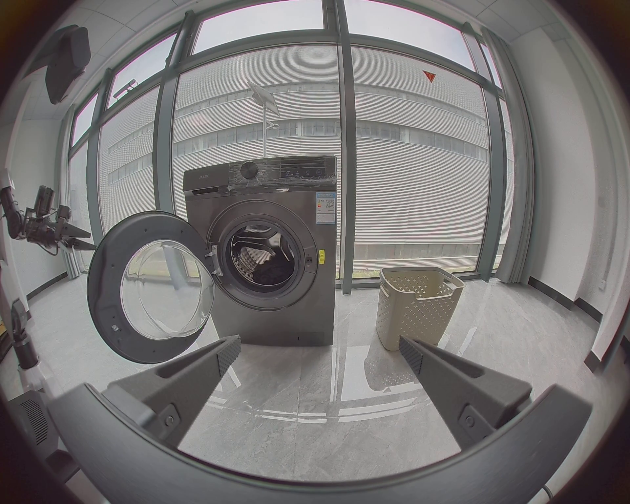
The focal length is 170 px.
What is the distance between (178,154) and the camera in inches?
41.44

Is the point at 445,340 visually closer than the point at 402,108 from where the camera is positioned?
Yes

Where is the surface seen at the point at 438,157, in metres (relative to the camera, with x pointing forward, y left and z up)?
(1.057, -0.967, 0.751)

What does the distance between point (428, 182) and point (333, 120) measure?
0.852 meters

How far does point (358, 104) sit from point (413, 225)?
98.9 centimetres

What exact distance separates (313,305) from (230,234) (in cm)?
43.3

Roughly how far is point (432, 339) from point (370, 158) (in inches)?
45.99

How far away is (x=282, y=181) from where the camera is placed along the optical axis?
1.747 feet

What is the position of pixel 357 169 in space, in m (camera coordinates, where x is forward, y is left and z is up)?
(1.095, -0.293, 0.574)

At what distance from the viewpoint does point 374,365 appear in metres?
0.653

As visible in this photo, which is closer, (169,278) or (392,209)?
(169,278)

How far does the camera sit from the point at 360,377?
0.598 meters

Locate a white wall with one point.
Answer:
(577, 217)

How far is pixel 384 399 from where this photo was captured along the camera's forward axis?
0.492 metres

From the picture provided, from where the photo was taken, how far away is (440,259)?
1.335 meters

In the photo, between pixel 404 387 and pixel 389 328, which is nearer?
pixel 404 387

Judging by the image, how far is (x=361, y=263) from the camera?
1.328m

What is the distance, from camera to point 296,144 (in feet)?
3.534
